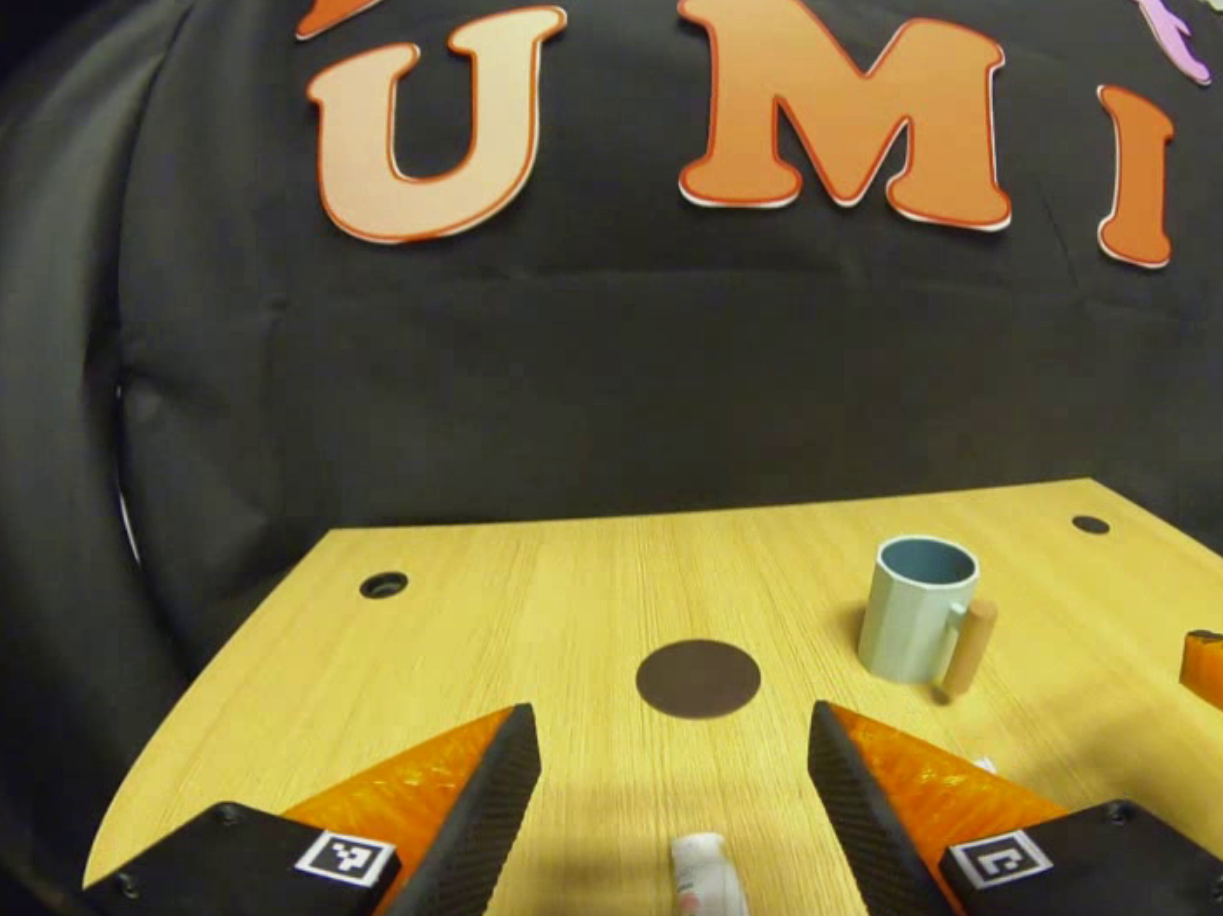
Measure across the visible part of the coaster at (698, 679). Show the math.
Physical size ≈ 9.2 cm
Opposite edges: (635, 679), (761, 679)
Size in the image = 761 - 635 = 126 px
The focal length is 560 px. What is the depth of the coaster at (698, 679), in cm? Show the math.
Distance = focal length * physical size / size in the image = 560 * 9.2 / 126 = 40.9 cm
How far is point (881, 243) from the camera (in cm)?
53.4
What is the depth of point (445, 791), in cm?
9.2
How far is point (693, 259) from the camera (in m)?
0.53
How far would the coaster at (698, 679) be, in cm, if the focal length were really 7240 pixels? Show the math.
Distance = focal length * physical size / size in the image = 7240 * 9.2 / 126 = 528.6 cm
